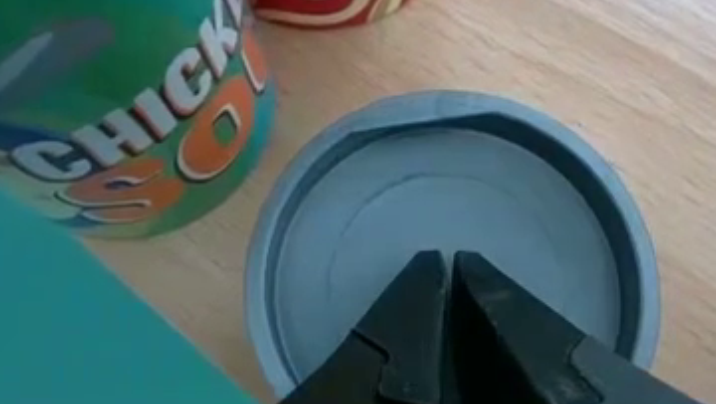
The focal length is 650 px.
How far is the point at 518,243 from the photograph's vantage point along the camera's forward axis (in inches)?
4.73

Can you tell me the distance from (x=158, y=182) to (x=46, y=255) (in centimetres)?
20.5

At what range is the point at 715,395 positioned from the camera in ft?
0.43

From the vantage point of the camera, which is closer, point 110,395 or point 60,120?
point 60,120

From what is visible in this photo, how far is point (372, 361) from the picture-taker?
7.0 cm

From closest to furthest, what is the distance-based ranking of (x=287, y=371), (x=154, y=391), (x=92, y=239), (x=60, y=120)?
(x=60, y=120) → (x=287, y=371) → (x=92, y=239) → (x=154, y=391)

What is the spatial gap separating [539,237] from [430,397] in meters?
0.06

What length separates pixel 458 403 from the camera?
0.322ft

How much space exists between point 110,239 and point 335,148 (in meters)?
0.06

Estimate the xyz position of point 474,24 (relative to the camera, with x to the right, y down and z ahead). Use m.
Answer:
(0.028, -0.043, 0.154)

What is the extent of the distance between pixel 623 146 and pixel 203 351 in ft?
0.34

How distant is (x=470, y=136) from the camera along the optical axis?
123 millimetres

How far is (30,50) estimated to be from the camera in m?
0.08

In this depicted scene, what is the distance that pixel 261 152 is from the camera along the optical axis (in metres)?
0.14

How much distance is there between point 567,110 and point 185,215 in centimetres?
8.8

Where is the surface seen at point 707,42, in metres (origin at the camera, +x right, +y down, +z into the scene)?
(0.084, -0.038, 0.150)

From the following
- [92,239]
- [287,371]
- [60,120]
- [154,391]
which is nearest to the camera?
[60,120]

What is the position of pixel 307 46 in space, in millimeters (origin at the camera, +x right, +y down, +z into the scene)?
(-12, -37, 153)

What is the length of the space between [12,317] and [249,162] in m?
0.20

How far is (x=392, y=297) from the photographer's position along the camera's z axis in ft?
0.29

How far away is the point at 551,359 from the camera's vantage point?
69mm

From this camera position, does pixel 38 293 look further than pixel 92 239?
Yes
